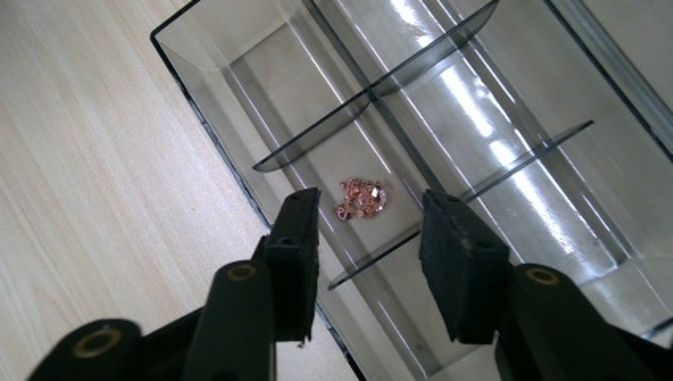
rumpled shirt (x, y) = No rumpled shirt visible
pixel of the box = (262, 88)
